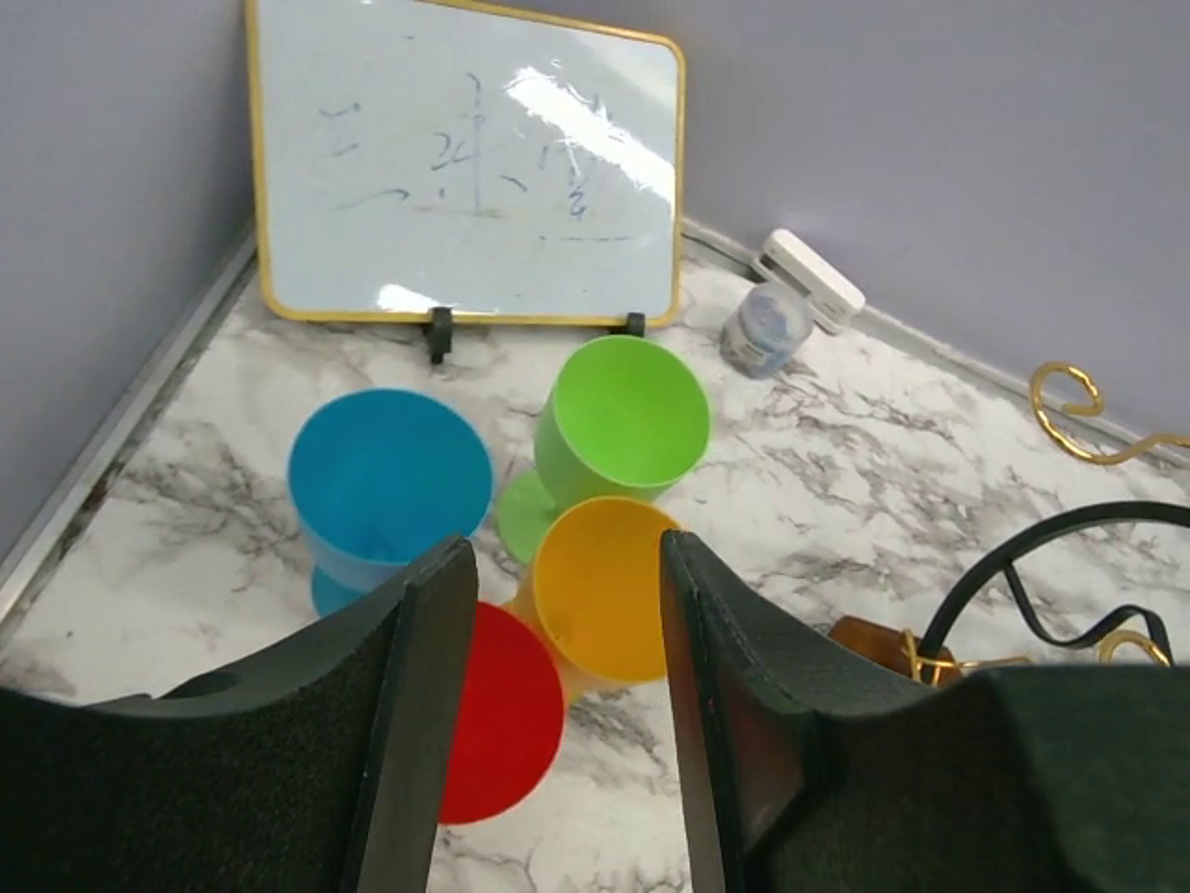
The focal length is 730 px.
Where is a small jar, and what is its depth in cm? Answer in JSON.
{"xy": [770, 324], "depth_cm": 57.0}
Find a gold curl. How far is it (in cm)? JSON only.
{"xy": [1088, 410], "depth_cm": 71.4}
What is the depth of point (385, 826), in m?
0.084
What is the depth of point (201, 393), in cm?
45.9
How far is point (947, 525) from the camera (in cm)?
60.9
